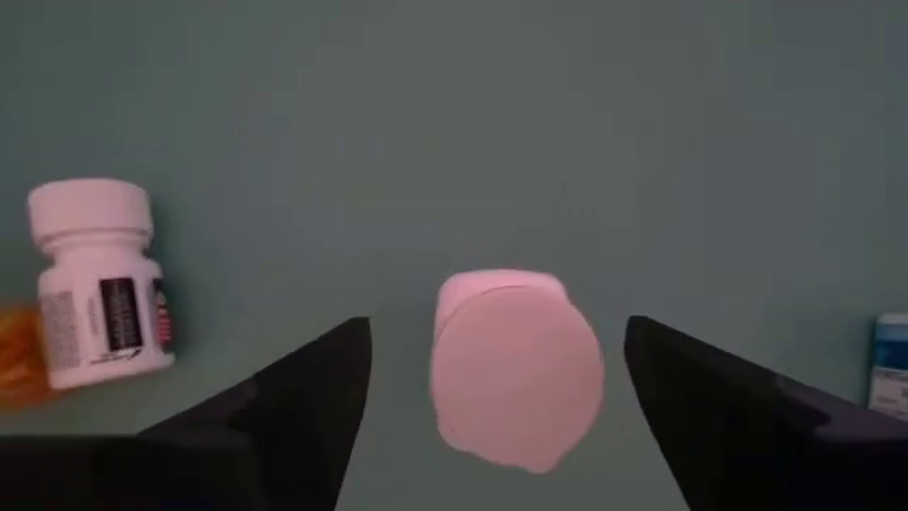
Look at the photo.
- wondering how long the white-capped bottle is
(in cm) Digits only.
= 7.1
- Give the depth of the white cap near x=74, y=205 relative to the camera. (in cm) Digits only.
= 15.8
